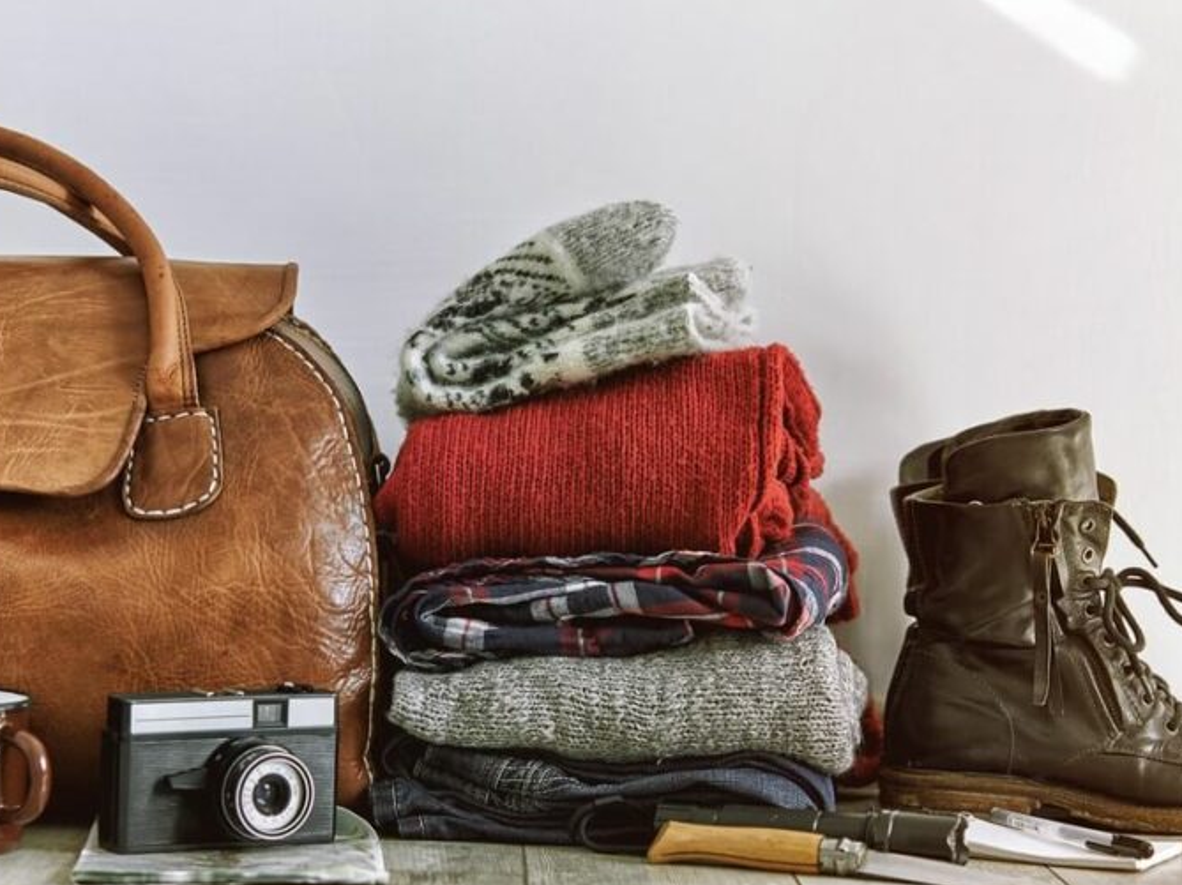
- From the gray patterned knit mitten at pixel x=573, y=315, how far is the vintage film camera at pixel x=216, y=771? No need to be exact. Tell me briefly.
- Around 0.3 m, point to point.
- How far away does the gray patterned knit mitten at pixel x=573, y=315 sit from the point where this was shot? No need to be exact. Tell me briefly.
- 1.5 m.
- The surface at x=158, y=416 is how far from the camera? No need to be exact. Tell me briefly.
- 1.4 m, roughly.
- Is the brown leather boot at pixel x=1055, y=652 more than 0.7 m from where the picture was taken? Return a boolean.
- True
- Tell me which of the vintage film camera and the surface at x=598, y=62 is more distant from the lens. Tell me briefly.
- the surface at x=598, y=62
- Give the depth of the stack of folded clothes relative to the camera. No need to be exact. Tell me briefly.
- Approximately 1.4 m.
